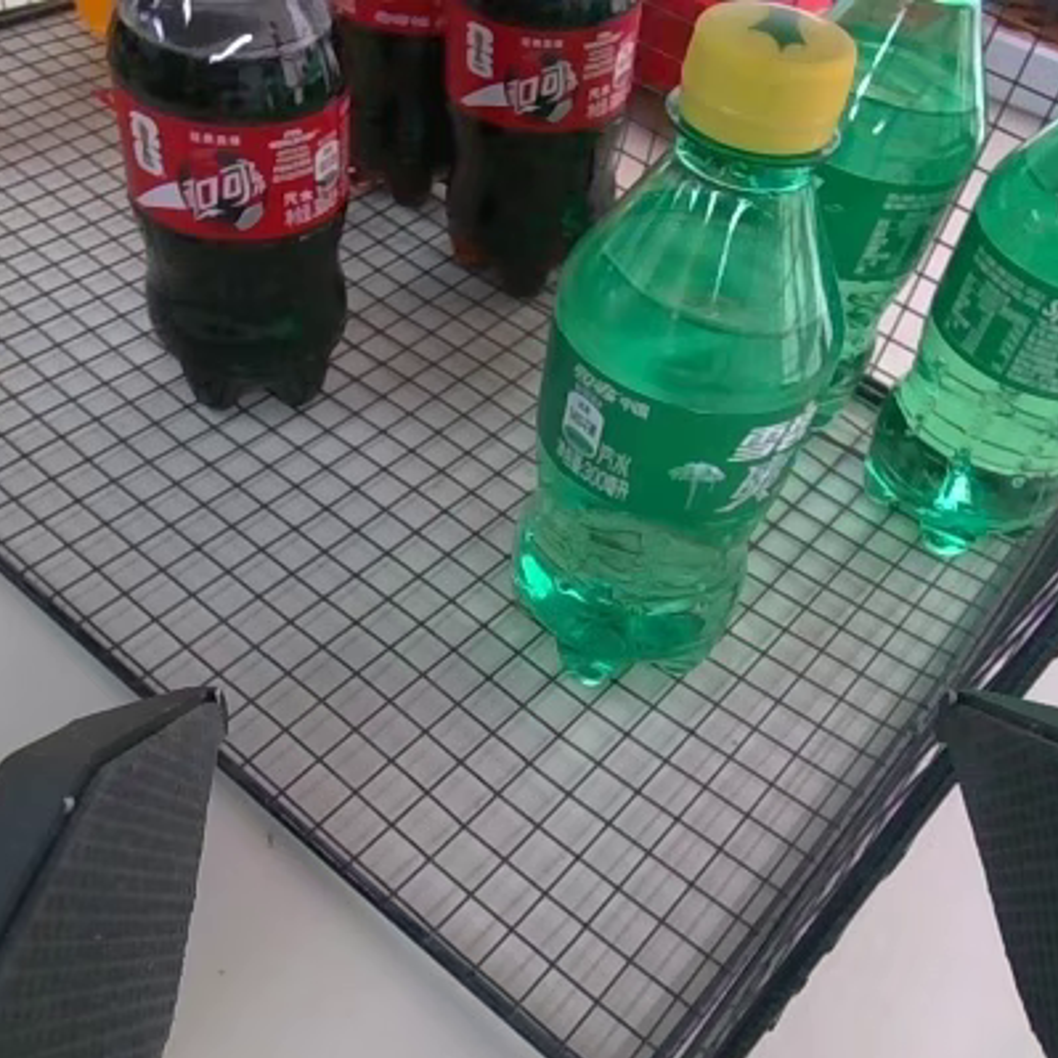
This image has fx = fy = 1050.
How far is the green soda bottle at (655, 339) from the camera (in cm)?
22.2
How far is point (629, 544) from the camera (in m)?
0.252
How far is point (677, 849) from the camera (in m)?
0.268
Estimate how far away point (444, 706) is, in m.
0.286
